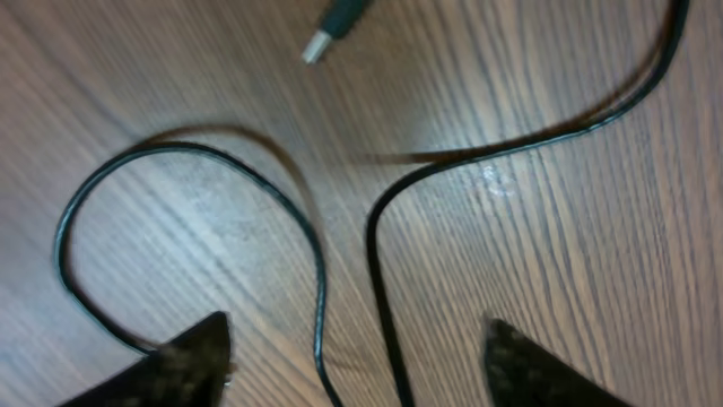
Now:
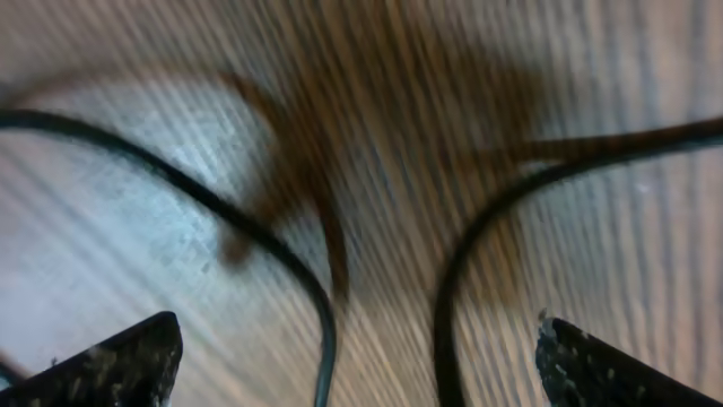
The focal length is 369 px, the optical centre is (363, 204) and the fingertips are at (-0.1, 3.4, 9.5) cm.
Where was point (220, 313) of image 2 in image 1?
[253, 268]
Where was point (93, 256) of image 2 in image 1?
[176, 234]
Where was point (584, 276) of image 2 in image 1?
[468, 229]
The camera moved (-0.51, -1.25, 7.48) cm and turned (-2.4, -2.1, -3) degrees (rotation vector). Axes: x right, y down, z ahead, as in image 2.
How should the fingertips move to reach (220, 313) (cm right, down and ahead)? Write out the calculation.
In image 1: (253, 268)
Lens distortion: small
Corrected for the turn = (253, 268) rotated by (2.4, 2.1, 3) degrees = (265, 246)
Shift in y = 246 - 313 = -67 px
Pixels from centre = 246 - 204 = 42 px
Depth = (focal length * move down - pixels from centre * move ahead) / shift = (369 * (-1.25) - 42 * 7.48) / (-67) = (-461.25 - 314.16) / (-67) = -775.41 / (-67) = 11.6 cm
Right of the camera = (x - centre x) * depth / focal length = (220 - 363) * 11.6 / 369 = -4.5 cm
Down from the camera = (y - centre y) * depth / focal length = (313 - 204) * 11.6 / 369 = 3.4 cm
From the fingertips = (right, down, depth) - fingertips = (-4.5, 3.4, 11.6) - (-0.1, 3.4, 9.5) = (-4.4, 0.0, 2.1) cm
Would the fingertips close on that exact spot? no
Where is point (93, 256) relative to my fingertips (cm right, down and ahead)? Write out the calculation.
In image 1: (176, 234)
Lens distortion: small
Corrected for the turn = (176, 234) rotated by (2.4, 2.1, 3) degrees = (192, 209)
Shift in x = 192 - 93 = 99 px
Pixels from centre = 192 - 363 = -171 px
Depth = (focal length * move right - pixels from centre * move ahead) / shift = (369 * (-0.51) - (-171) * 7.48) / 99 = (-188.19 - (-1279.08)) / 99 = 1090.89 / 99 = 11.0 cm
Right of the camera ≈ -8.2 cm
Down from the camera ≈ 1.6 cm
From the fingertips = (right, down, depth) - fingertips = (-8.2, 1.6, 11.0) - (-0.1, 3.4, 9.5) = (-8.1, -1.8, 1.5) cm
Would the fingertips close on that exact spot? no
